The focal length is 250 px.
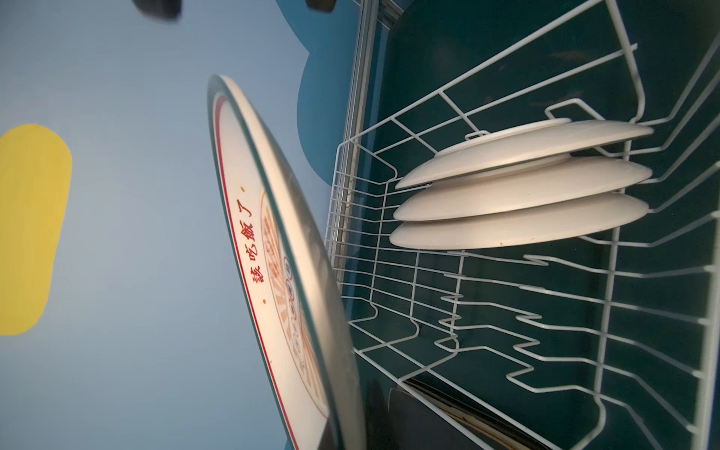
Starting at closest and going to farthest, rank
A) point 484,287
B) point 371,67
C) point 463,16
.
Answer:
1. point 484,287
2. point 463,16
3. point 371,67

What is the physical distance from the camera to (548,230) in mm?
139

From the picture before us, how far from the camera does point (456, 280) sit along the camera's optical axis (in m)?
0.357

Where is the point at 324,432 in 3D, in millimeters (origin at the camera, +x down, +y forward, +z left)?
(47, 66, 8)

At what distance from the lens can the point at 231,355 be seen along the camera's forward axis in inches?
17.48

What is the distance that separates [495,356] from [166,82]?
0.584 metres

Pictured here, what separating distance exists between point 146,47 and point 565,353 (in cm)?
64.6

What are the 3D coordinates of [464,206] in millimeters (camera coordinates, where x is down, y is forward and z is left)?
(-22, 169, -73)

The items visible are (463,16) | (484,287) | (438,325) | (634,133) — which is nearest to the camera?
(634,133)

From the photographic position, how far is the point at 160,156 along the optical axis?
14.98 inches

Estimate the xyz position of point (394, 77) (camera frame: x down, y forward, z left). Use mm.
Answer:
(-338, 555, -85)

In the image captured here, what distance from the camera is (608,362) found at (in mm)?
225

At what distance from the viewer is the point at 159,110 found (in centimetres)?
37.8

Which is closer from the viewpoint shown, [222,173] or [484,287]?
[222,173]

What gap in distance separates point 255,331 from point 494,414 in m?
0.282

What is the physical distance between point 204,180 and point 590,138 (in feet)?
1.540

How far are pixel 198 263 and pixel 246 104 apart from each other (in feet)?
1.331

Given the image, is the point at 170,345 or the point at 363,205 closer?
the point at 170,345

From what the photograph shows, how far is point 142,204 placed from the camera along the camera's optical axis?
371 mm

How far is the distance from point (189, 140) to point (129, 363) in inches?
12.84

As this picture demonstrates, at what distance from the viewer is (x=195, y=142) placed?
0.405 m

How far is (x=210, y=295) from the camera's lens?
423mm

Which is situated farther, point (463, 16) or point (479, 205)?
point (463, 16)
